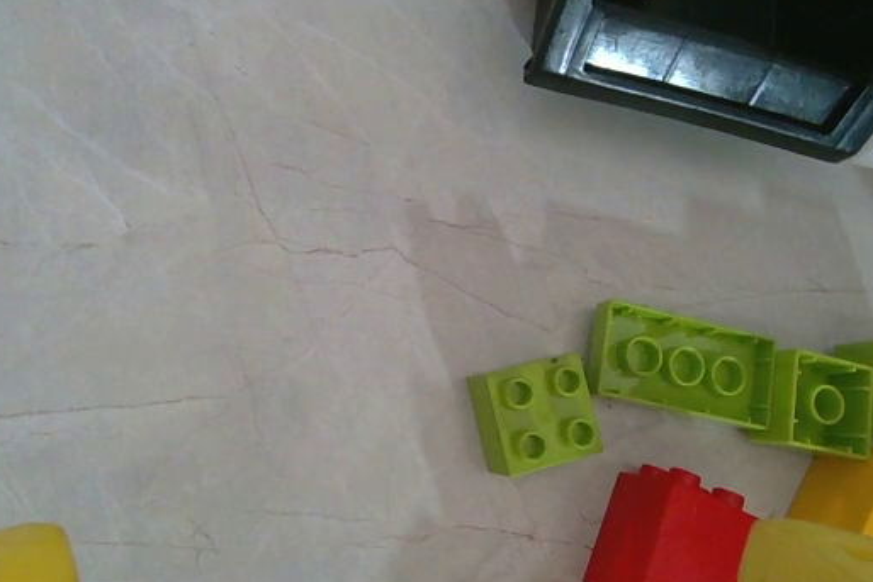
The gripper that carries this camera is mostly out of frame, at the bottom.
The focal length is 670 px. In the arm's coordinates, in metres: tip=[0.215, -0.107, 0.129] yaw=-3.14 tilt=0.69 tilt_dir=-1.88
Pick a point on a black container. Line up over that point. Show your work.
Black container: at (797, 27)
Spot straight below the gripper: (312, 494)
Error right in the image: about 0.176 m
Error up in the image: about 0.167 m
Image right, in the arm's axes = (cos(yaw), sin(yaw)) = (cos(-3.14), sin(-3.14)) = (-1.000, -0.002)
Image up, in the arm's axes = (-sin(yaw), cos(yaw)) = (0.002, -1.000)
Move = error right * image right + error up * image up = 0.176 * (-1.000, -0.002) + 0.167 * (0.002, -1.000) = (-0.176, -0.167) m
Target = tip + move = (0.215, -0.107) + (-0.176, -0.167) = (0.039, -0.274) m
Length of the move = sqrt((-0.176)^2 + (-0.167)^2) = 0.243 m
Lined up already (within 0.02 m)? 0.243 >= 0.02, so no
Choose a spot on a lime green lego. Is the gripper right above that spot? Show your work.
Lime green lego: at (534, 406)
Spot straight below the gripper: (312, 494)
Error right in the image: about 0.063 m
Error up in the image: about 0.025 m
Image right, in the arm's axes = (cos(yaw), sin(yaw)) = (cos(-3.14), sin(-3.14)) = (-1.000, -0.002)
Image up, in the arm's axes = (-sin(yaw), cos(yaw)) = (0.002, -1.000)
Move = error right * image right + error up * image up = 0.063 * (-1.000, -0.002) + 0.025 * (0.002, -1.000) = (-0.063, -0.025) m
Target = tip + move = (0.215, -0.107) + (-0.063, -0.025) = (0.152, -0.132) m
Length of the move = sqrt((-0.063)^2 + (-0.025)^2) = 0.068 m
Lined up (within 0.02 m)? 0.068 >= 0.02, so no
